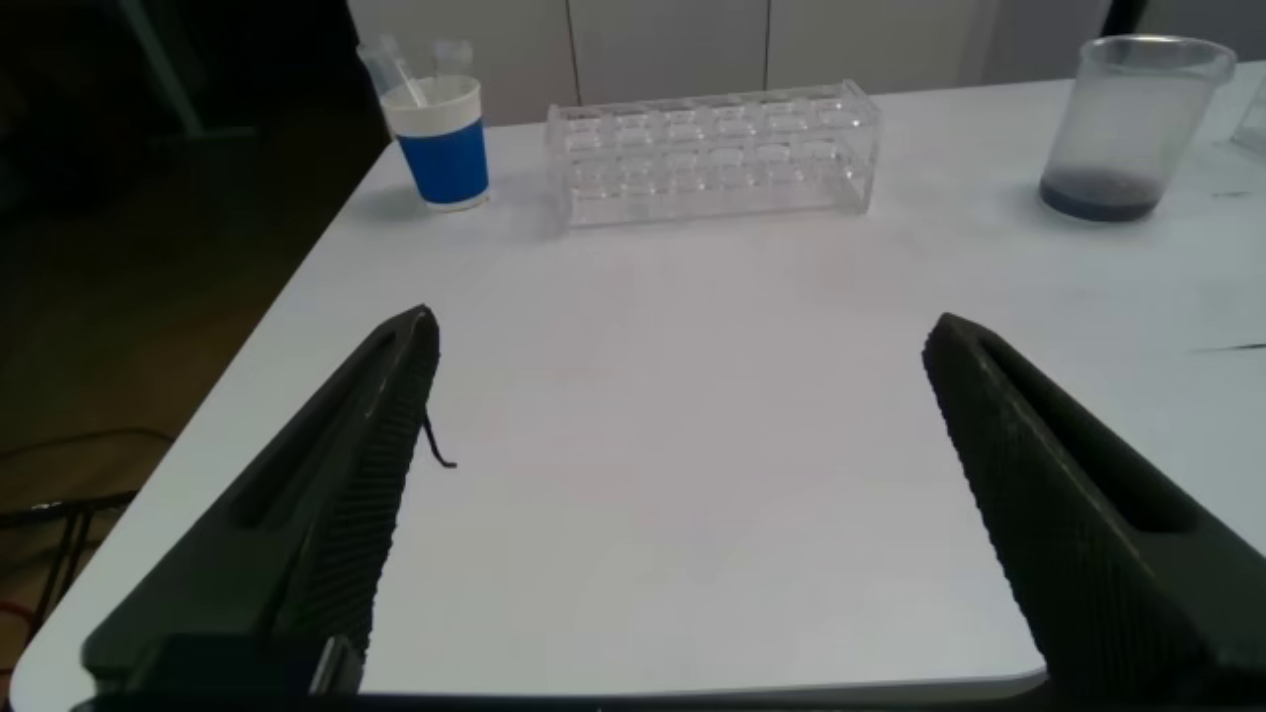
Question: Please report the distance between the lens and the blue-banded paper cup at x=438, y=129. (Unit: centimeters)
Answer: 49.0 centimeters.

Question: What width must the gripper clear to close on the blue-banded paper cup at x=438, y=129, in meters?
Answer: My estimate is 0.063 meters.

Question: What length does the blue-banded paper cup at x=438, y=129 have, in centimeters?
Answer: It's 11.1 centimeters long.

